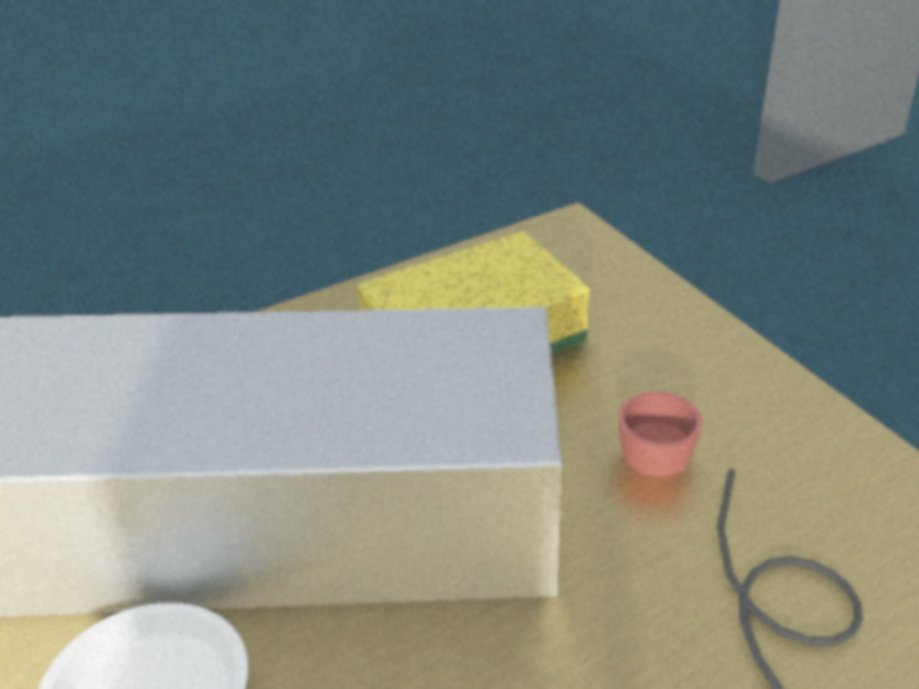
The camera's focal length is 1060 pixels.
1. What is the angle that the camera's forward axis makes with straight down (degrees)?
52
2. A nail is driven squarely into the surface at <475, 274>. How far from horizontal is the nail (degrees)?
90
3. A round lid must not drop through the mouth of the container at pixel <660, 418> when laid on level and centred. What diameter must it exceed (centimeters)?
2.9
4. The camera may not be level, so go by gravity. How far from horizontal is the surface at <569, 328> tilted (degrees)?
87
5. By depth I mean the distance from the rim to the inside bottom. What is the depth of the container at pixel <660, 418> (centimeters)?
1.3
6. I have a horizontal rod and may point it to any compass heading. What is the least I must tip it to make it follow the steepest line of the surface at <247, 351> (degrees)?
0
